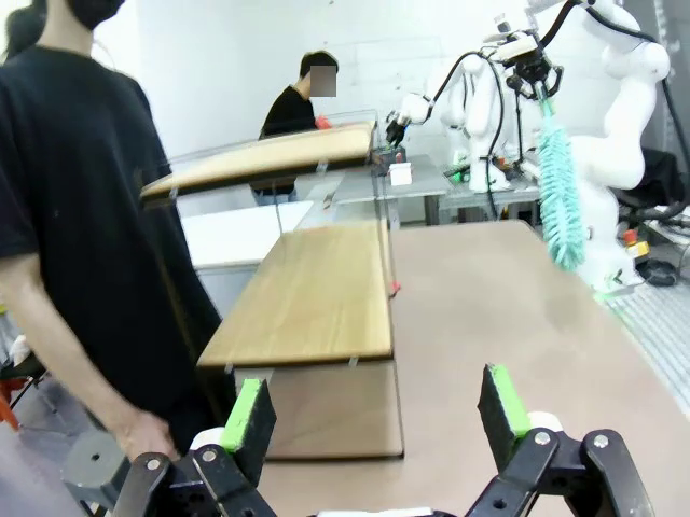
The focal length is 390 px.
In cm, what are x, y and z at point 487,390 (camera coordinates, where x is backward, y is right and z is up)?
(-12.7, 5.0, -4.4)

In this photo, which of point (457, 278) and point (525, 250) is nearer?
point (457, 278)

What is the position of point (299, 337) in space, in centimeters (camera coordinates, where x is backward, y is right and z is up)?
(-39.6, -4.8, -7.5)

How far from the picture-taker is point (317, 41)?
10.228 ft

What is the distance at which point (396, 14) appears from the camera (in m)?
2.97

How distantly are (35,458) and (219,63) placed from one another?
2.96 meters

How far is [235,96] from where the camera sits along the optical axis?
9.658 feet

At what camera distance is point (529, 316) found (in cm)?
64.1

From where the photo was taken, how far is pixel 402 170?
6.711 feet

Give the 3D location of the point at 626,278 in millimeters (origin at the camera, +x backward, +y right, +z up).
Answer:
(-863, 757, -37)

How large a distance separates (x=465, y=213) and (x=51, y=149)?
2159mm

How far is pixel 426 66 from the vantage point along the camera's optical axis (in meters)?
3.14

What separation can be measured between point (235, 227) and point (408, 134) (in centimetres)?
231.9

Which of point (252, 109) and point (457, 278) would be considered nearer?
point (457, 278)

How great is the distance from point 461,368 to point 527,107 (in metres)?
3.28

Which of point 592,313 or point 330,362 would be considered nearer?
point 330,362

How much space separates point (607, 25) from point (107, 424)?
4.120 ft

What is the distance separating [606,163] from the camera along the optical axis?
0.76 meters

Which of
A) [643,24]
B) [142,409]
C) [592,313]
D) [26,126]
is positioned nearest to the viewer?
[26,126]

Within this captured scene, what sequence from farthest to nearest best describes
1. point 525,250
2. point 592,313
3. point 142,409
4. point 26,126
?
point 525,250
point 592,313
point 142,409
point 26,126

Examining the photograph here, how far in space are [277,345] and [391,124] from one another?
1962 mm

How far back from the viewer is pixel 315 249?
626 millimetres

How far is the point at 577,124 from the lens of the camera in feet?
10.29
